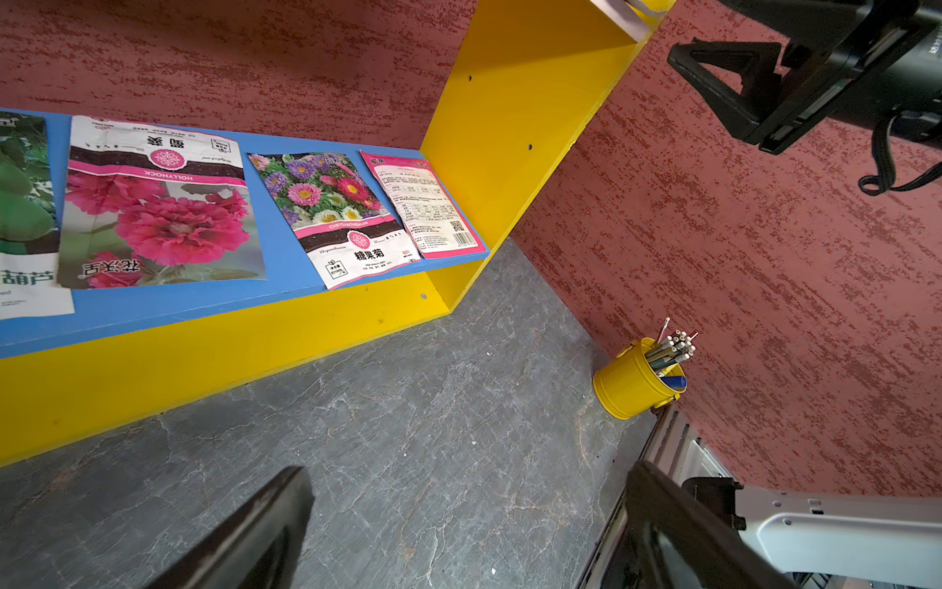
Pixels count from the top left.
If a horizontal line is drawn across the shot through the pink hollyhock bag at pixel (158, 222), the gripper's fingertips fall below it.
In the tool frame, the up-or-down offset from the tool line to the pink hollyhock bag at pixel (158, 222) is 2 centimeters up.
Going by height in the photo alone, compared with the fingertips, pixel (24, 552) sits lower.
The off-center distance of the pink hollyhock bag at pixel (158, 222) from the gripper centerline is 23 centimeters to the left.
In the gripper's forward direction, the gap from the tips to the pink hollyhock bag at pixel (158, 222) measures 18 centimeters.
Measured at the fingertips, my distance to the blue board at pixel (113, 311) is 25 centimeters.
